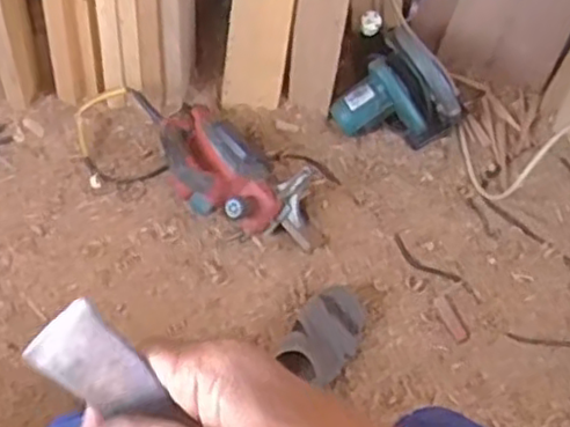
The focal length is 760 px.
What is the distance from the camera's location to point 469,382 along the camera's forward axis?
1.267m

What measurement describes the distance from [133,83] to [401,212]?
1.788 ft

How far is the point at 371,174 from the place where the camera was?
1413mm

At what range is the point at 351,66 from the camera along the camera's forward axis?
4.828ft

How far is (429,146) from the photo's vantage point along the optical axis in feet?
4.725

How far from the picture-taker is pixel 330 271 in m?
1.344

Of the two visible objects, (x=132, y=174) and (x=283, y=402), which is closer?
(x=283, y=402)

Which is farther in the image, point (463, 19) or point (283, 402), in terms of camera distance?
point (463, 19)

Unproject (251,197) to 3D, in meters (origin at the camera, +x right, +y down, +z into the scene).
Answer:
(-0.056, -0.029, 1.291)

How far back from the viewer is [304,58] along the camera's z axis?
1.349 metres

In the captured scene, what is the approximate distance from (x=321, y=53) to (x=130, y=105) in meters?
0.379

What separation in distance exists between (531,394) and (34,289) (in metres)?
0.861

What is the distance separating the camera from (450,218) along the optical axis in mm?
1364

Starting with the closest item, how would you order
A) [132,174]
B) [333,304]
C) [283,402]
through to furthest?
[283,402] < [333,304] < [132,174]

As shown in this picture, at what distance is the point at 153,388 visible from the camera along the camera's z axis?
32.6 cm

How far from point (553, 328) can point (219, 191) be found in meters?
0.618

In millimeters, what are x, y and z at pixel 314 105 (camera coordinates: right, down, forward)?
(56, -204, 1416)

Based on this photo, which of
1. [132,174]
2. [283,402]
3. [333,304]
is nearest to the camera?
[283,402]

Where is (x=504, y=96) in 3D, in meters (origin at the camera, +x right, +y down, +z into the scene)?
(0.430, -0.230, 1.467)

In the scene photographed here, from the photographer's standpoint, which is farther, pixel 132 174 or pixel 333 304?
pixel 132 174

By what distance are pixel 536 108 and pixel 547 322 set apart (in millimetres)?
411

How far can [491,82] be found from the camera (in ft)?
4.839

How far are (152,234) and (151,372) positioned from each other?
3.432 ft
